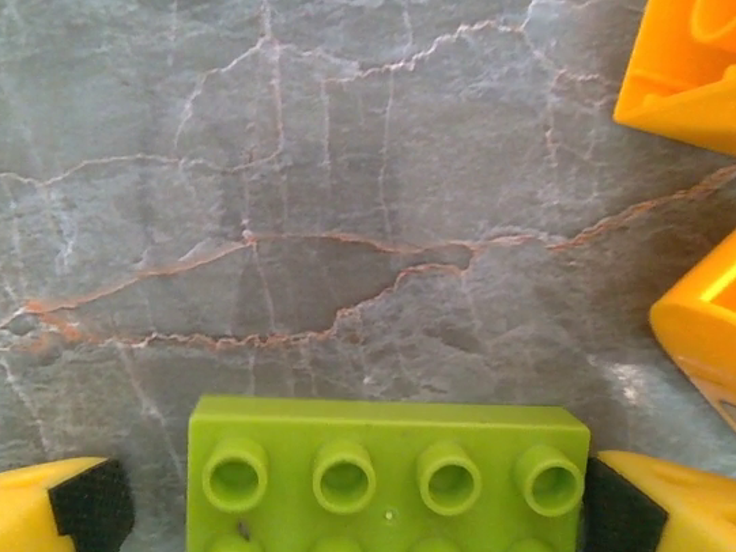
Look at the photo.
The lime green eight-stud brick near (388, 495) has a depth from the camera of 8.4 cm.
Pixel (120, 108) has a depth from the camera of 8.2 cm.
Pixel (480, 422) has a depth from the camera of 8.6 cm.
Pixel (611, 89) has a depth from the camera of 9.0 cm.
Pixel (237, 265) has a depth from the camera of 8.7 cm.
